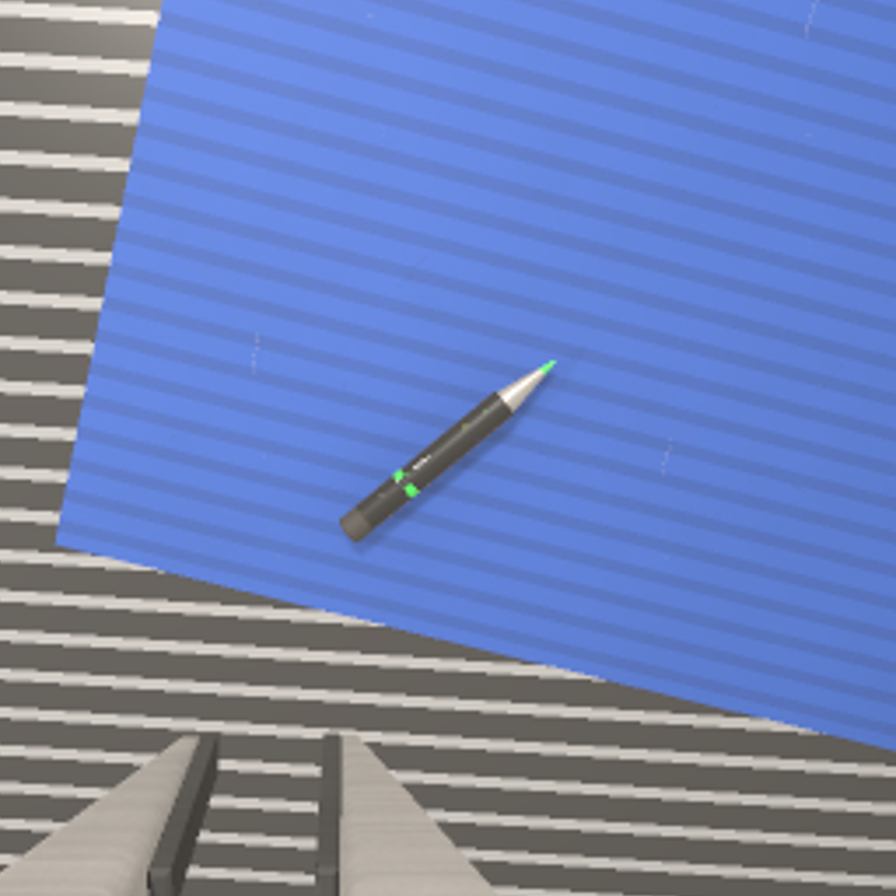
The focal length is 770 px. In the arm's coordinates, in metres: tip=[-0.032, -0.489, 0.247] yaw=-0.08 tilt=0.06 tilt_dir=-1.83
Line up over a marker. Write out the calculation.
Marker: at (439, 456)
Where the gripper would land: (322, 480)
Error right in the picture ≈ 0.043 m
Error up in the picture ≈ 0.010 m
Picture right, in the arm's axes = (cos(yaw), sin(yaw)) = (cos(-0.08), sin(-0.08)) = (0.997, -0.080)
Picture up, in the arm's axes = (-sin(yaw), cos(yaw)) = (0.080, 0.997)
Move = error right × picture right + error up × picture up = 0.043 × (0.997, -0.080) + 0.010 × (0.080, 0.997) = (0.044, 0.007) m
New position = tip + move = (-0.032, -0.489) + (0.044, 0.007) = (0.012, -0.482) m
Distance to move = √(0.044² + 0.007²) = 0.045 m
Lined up before moving (within 0.02 m)? 0.045 ≥ 0.02, so no
